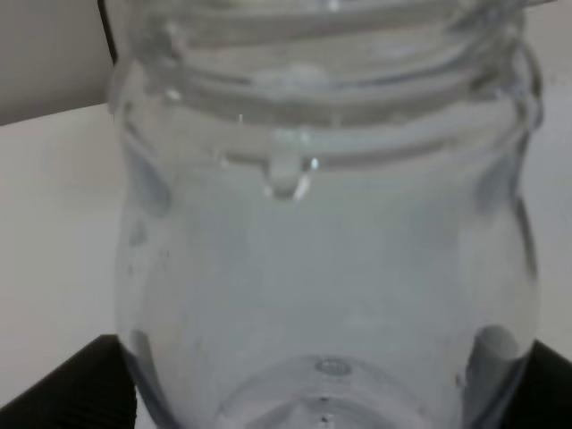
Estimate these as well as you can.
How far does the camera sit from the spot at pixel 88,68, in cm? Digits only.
32.6
